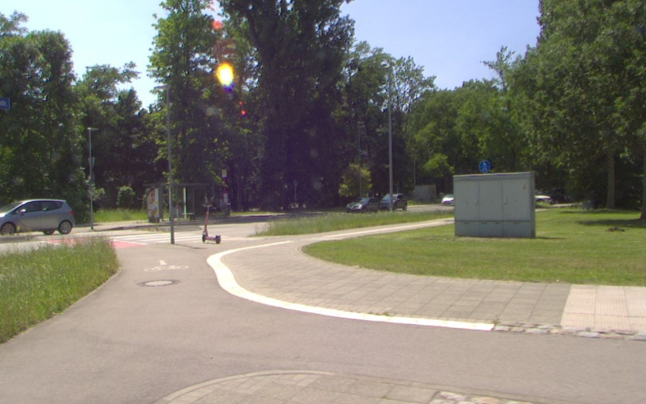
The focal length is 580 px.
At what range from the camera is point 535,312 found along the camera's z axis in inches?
262

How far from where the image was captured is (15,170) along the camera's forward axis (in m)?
34.9

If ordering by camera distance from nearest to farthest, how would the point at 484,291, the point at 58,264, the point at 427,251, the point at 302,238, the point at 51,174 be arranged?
the point at 484,291 → the point at 58,264 → the point at 427,251 → the point at 302,238 → the point at 51,174

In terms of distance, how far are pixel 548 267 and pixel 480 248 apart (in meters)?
3.42

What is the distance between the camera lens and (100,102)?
51102 mm

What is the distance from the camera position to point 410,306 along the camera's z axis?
711 cm

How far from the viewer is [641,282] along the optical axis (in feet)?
27.4

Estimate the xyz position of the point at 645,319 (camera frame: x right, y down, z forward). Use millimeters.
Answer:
(3243, 1147, 6239)

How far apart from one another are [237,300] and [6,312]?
2927mm

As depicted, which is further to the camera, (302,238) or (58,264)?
(302,238)

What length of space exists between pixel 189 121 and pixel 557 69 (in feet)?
102

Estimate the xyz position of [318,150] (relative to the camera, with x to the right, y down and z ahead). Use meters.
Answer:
(-0.61, -5.78, 67.94)

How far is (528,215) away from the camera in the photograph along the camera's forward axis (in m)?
15.6

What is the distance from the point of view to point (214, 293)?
855 centimetres

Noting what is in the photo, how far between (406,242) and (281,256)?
399 centimetres

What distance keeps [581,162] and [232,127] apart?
29.3 m

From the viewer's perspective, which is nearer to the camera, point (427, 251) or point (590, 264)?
point (590, 264)

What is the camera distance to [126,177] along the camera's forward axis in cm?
5407

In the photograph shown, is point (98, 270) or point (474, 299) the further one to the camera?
point (98, 270)

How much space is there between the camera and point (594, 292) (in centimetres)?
773

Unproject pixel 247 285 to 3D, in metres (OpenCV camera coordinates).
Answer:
(-1.23, 1.29, 9.24)

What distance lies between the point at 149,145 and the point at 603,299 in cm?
5463

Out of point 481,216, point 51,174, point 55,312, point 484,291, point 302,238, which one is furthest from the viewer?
point 51,174
